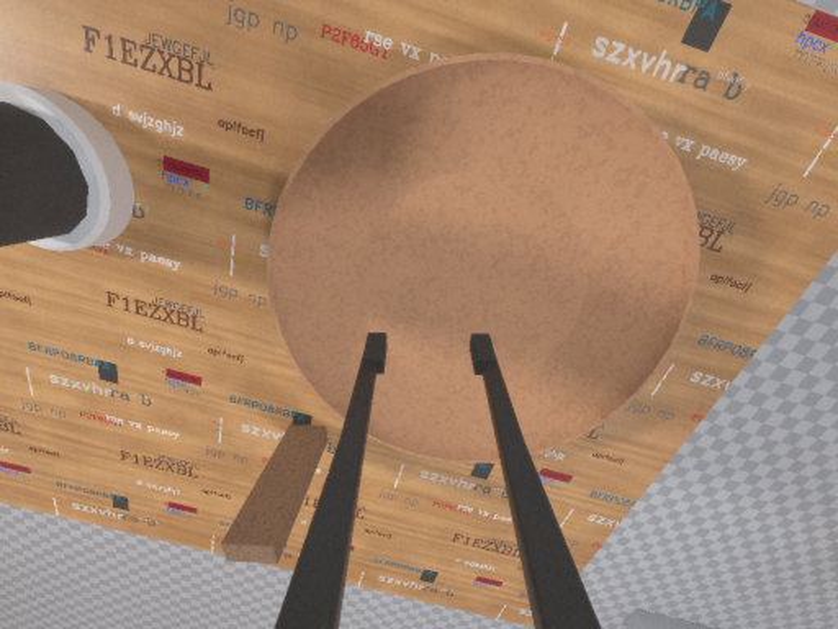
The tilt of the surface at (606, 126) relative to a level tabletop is 33°.
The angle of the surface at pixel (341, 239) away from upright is 69°.
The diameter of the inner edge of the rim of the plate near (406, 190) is 0.242 meters.
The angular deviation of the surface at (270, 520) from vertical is 0°.
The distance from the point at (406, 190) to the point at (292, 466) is 0.202 meters.
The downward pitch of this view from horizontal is 67°.
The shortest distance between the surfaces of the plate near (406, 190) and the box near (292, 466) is 0.037 meters.
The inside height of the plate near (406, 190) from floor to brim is 0.025 meters.
